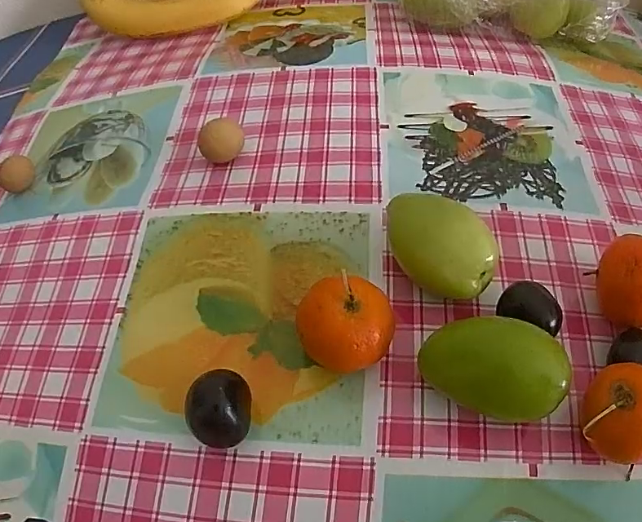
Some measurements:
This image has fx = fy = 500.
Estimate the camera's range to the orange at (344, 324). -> 17.9cm.
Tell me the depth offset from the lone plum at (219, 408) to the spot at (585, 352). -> 2.6cm.
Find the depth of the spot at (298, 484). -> 17.0cm.
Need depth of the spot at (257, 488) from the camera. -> 17.0cm.
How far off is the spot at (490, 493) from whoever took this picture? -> 16.2cm.
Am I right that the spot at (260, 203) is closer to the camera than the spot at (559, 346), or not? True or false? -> False.
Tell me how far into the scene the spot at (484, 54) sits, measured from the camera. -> 32.5cm.
